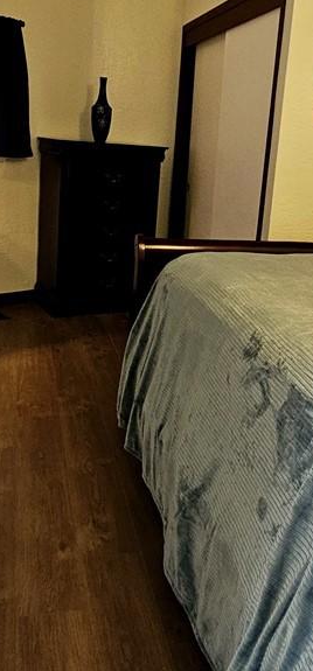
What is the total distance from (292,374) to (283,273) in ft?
2.23

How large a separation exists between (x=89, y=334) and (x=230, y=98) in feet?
5.23

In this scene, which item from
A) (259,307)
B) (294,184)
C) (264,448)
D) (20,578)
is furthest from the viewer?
(294,184)

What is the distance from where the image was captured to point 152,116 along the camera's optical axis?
4037mm

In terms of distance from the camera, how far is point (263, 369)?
3.91 feet

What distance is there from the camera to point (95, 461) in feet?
7.23

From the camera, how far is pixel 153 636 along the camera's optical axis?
148cm

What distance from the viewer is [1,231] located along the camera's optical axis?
383 centimetres

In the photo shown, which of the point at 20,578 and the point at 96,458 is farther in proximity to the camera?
the point at 96,458

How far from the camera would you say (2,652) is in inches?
55.8

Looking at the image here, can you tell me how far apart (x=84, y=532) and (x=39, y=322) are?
6.59ft

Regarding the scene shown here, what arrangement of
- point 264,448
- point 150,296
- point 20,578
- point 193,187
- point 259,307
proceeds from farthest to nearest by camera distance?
point 193,187, point 150,296, point 20,578, point 259,307, point 264,448

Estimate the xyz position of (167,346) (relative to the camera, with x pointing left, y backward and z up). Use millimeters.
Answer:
(-36, -1779, -20)

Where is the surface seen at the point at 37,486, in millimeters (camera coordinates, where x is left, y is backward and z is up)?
(390, -2043, -485)

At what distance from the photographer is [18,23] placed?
134 inches

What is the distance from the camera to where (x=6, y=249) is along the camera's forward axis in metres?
3.89

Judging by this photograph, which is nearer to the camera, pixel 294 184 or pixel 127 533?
pixel 127 533

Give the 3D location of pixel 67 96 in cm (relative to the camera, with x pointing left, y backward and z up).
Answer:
(59, -379, 161)

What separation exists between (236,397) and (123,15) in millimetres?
3423

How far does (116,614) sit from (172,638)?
153mm

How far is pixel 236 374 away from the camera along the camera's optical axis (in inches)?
51.1

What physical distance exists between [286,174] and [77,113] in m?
1.93

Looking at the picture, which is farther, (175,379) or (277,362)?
(175,379)
